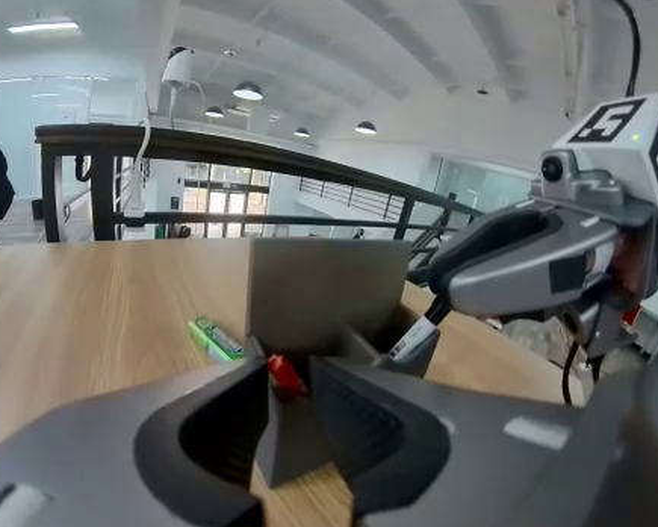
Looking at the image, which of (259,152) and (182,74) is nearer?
(182,74)

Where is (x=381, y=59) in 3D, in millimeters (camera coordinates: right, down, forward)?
(1146, -3759, 3405)

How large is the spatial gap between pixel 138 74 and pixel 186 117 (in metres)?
2.185

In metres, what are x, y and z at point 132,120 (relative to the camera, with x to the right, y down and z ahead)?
(-3.618, -2.727, 2.855)

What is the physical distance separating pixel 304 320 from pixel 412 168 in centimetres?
594.2

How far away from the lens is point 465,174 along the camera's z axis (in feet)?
17.328

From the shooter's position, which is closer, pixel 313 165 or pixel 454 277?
pixel 454 277

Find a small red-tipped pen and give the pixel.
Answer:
[286, 374]

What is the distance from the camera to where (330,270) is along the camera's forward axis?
158 mm

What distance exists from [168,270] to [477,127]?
5.691m

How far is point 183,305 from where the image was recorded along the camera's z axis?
0.910ft

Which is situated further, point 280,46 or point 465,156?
point 465,156

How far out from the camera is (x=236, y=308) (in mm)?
310

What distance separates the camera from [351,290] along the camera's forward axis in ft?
0.570

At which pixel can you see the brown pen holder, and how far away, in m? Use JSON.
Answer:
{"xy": [322, 288], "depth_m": 0.158}

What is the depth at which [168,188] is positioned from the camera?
501.9 centimetres

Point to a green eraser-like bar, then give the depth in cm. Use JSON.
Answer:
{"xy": [215, 338], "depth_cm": 22.6}

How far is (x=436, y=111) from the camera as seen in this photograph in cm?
432.5

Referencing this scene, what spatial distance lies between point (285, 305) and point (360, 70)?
5429 millimetres

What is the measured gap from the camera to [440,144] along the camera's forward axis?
454.5 cm
